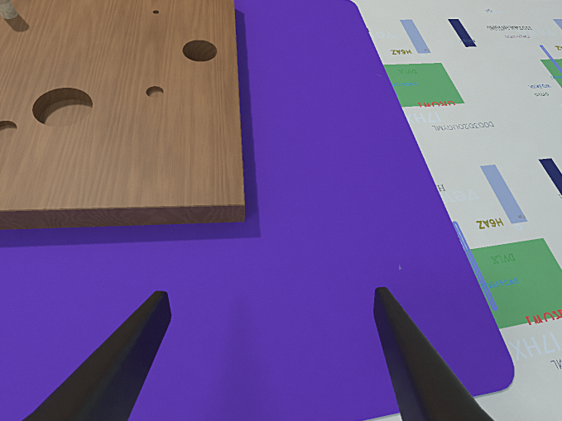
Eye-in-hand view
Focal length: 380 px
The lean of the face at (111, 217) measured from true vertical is 0°.
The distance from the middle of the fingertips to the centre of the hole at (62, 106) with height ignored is 18 centimeters.
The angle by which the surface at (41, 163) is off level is 0°.
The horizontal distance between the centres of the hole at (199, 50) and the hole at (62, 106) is 10 centimeters.
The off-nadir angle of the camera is 32°.
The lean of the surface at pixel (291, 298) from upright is 90°.
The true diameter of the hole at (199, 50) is 2 centimeters.
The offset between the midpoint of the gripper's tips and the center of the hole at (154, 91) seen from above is 17 centimeters.
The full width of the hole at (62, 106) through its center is 3 centimeters.
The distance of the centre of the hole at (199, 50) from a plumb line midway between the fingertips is 20 centimeters.
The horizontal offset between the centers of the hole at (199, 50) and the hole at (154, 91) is 5 centimeters.
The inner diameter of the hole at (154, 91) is 1 centimeter.
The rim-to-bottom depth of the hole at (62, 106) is 1 centimeter.
